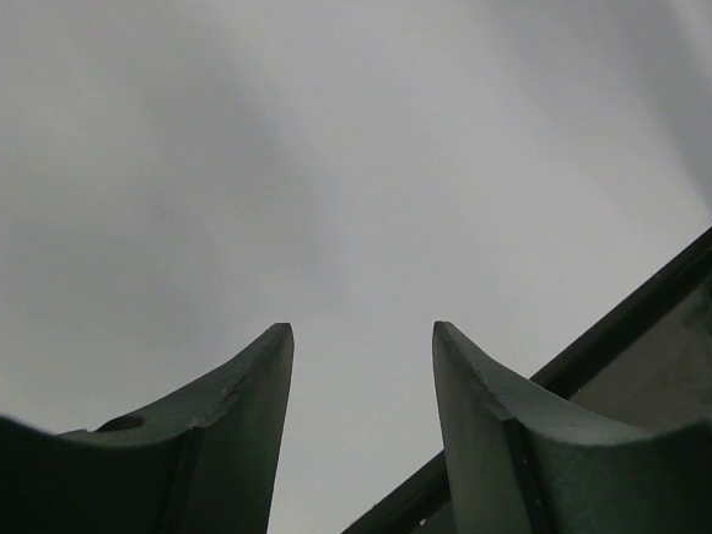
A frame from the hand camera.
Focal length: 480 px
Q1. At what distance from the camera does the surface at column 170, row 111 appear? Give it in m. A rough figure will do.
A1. 0.26 metres.

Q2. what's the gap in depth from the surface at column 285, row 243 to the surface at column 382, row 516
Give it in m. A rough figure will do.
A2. 0.04 metres.

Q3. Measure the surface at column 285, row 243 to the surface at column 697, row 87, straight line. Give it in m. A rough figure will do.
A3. 0.31 metres.

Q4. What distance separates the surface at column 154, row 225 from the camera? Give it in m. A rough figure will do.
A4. 0.27 metres.

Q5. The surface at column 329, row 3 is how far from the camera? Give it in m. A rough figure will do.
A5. 0.27 metres.

